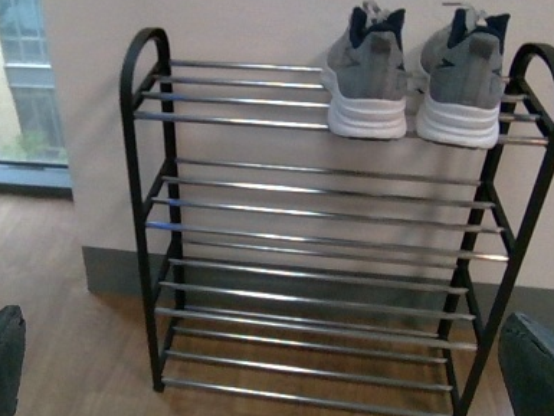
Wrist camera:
1. Depth to the whole rack seen at x=317, y=275, please. Answer in millimetres. A rough figure will do.
949
2. Please give distance of the spot at pixel x=413, y=232 from the spot at pixel x=223, y=167. Answer in millimetres. A rough figure will do.
316
3. What's the range from the camera to the spot at pixel x=232, y=354 in millimetres? A rough figure will do.
1019
4. Is the camera more than 2000 millimeters away from the spot at pixel x=223, y=167?
No
5. Measure the whole rack seen at x=317, y=275 to the spot at pixel x=232, y=354, straight line. Answer in millimetres. A rough figure will do.
220
6. Would you say the spot at pixel x=402, y=370 sits under 400 millimeters away from the camera?
No
